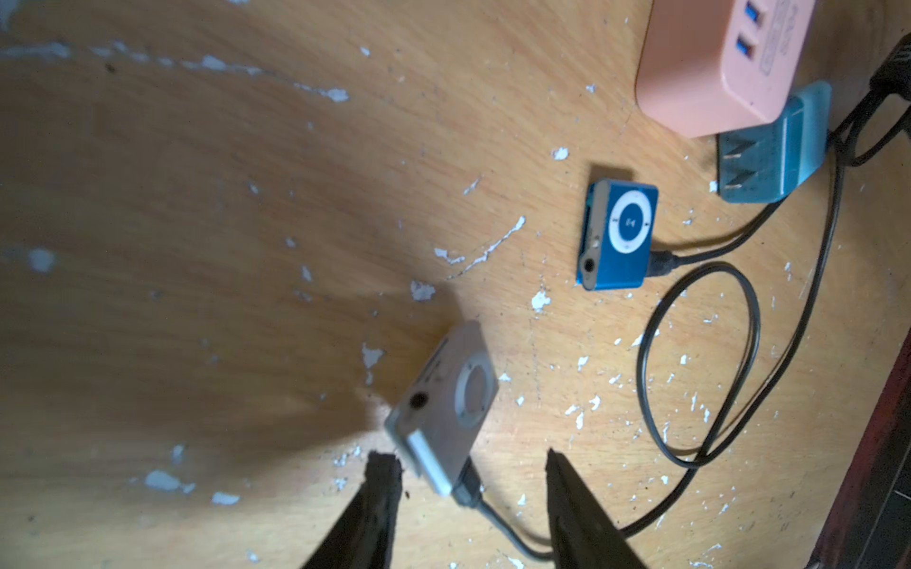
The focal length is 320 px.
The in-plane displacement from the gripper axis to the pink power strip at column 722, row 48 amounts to 0.082 m to the right and 0.106 m up.
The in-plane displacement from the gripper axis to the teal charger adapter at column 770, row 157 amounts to 0.137 m to the right and 0.073 m up.
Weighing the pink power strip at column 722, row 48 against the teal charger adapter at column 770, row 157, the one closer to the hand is the pink power strip.
